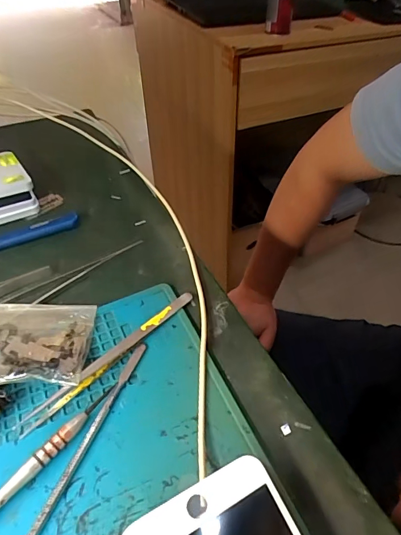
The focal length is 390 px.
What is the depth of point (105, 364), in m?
0.257
